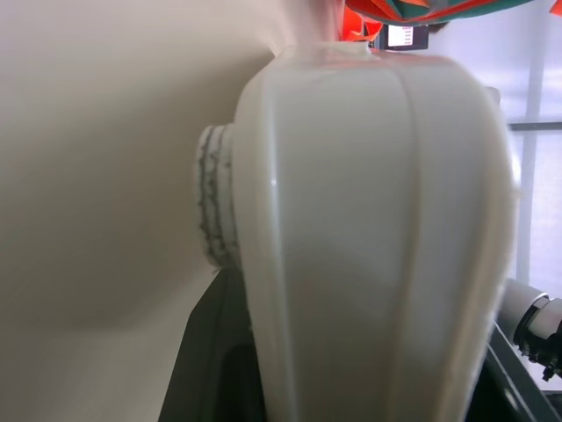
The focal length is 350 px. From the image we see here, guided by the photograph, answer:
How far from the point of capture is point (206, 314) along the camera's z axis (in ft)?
0.23

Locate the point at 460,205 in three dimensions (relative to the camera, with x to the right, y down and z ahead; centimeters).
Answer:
(3.1, -0.1, 5.9)

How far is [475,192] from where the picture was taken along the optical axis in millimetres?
59

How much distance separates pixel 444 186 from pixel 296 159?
0.03 m

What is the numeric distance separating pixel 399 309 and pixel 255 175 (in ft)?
0.11

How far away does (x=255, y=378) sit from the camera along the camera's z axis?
2.44 inches

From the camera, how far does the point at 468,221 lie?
0.194ft

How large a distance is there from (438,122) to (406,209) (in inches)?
0.63

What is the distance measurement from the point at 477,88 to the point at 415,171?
0.068 feet

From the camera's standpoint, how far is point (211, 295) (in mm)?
73

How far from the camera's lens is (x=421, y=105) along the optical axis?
0.196 ft

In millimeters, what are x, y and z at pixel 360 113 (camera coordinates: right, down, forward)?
(14, -17, 60)

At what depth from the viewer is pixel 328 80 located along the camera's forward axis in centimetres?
6.3

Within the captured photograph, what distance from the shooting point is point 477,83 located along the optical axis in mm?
63

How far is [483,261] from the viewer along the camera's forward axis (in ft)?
0.20

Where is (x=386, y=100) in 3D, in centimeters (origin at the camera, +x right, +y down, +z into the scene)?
(1.9, -2.0, 6.0)

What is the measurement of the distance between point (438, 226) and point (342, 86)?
0.03 metres
